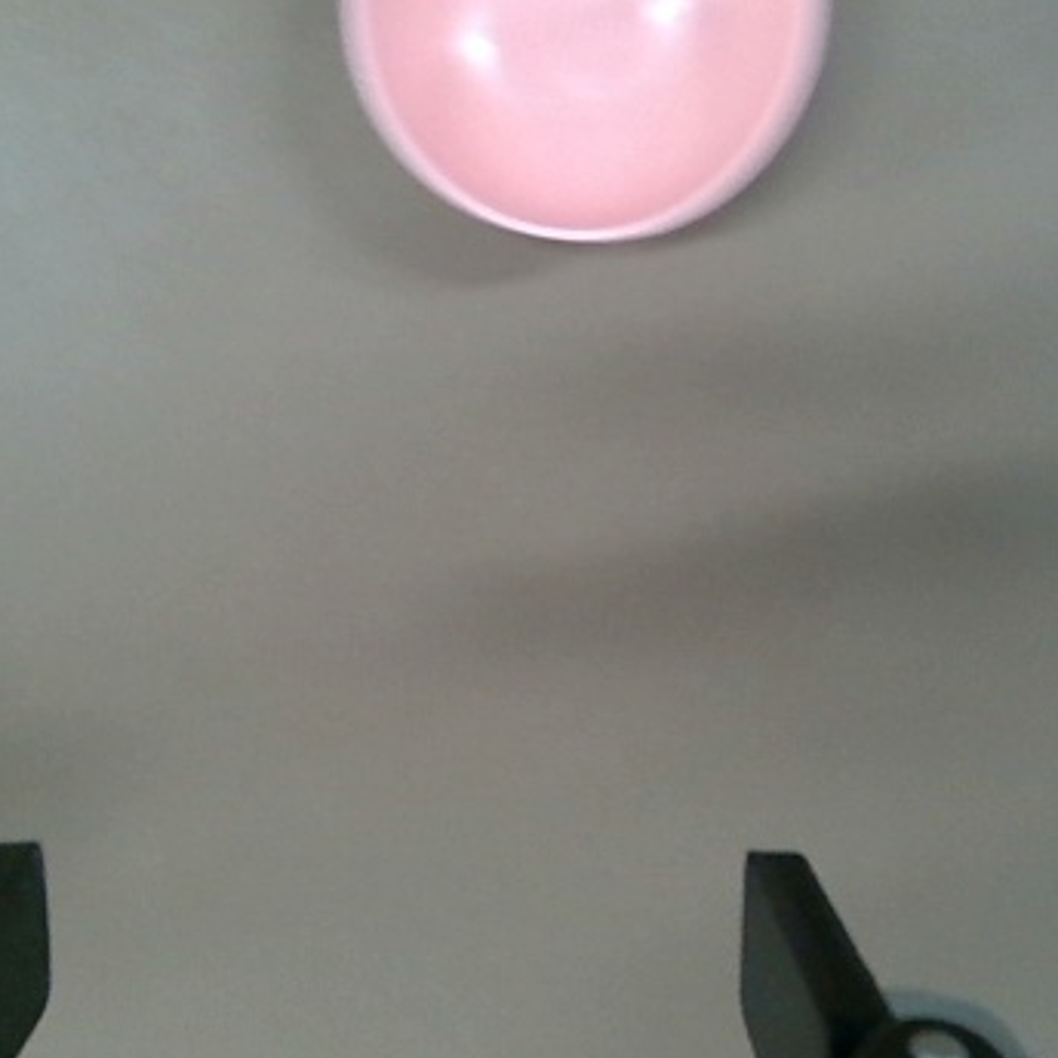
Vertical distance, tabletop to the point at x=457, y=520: 0.000 m
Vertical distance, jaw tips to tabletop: 0.265 m
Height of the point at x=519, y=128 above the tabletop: 0.019 m
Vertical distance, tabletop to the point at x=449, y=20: 0.024 m
